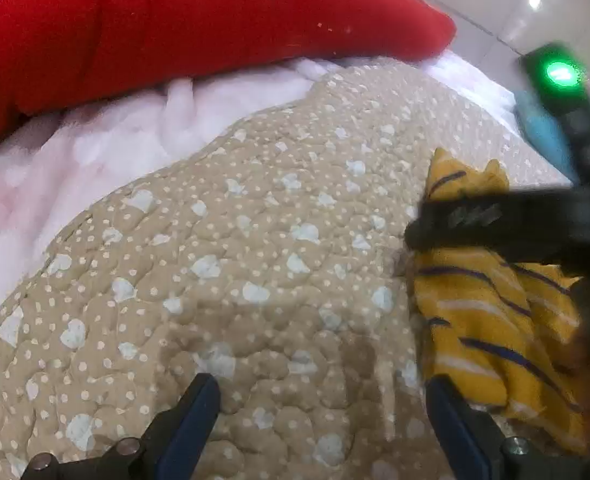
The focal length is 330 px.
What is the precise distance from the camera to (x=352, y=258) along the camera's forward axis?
19.6 cm

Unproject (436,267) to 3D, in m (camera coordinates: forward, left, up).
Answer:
(0.176, -0.080, -0.014)

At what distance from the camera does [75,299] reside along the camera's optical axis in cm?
12.5

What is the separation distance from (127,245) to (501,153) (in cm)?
52.8

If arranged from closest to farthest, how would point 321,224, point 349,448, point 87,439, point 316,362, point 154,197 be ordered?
point 87,439, point 349,448, point 316,362, point 154,197, point 321,224

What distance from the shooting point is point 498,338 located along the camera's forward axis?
13.9 cm

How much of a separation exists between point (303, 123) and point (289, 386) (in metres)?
0.224

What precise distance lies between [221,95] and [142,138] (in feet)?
0.335

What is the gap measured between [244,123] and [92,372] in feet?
0.687

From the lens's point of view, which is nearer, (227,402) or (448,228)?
(227,402)

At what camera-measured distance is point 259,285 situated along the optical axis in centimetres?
16.2

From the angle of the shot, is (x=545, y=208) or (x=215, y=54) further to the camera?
(x=215, y=54)

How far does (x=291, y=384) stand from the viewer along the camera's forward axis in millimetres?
131

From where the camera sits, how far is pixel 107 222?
0.158 meters

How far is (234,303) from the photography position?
5.93 inches

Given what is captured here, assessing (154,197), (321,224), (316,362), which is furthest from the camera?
(321,224)

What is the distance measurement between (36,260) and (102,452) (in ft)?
0.327

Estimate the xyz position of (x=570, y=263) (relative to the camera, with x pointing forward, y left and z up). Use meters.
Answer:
(0.096, -0.105, -0.005)

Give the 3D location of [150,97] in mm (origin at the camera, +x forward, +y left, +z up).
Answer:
(256, 126, 128)

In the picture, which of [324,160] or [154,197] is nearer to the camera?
[154,197]

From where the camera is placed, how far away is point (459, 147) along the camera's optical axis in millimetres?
393

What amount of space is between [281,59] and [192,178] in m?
0.262

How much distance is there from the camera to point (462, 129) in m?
0.444
